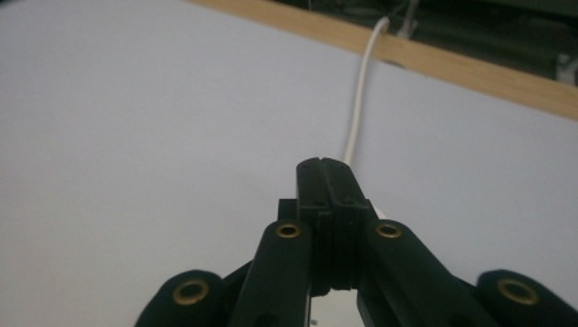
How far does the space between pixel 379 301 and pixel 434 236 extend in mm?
188

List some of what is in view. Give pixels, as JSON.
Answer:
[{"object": "cable", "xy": [357, 102]}]

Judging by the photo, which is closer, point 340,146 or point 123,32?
point 340,146

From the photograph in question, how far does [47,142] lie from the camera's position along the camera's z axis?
288 millimetres

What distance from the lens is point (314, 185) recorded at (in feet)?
0.283

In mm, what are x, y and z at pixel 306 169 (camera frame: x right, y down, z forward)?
(6, 2, 96)

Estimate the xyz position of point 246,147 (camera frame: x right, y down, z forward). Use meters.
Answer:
(-0.040, -0.015, 0.281)

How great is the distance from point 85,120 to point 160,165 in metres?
0.112

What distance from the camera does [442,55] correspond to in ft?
1.286

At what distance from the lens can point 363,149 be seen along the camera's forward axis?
280 millimetres

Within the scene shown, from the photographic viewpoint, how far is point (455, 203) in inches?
9.58

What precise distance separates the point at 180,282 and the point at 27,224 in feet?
0.842

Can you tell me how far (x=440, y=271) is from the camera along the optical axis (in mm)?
56

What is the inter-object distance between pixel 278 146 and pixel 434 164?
143 millimetres

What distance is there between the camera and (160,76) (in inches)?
13.76

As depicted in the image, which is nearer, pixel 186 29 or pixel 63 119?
pixel 63 119

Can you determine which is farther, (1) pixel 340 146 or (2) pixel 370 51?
(2) pixel 370 51

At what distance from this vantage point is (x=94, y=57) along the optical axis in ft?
1.232
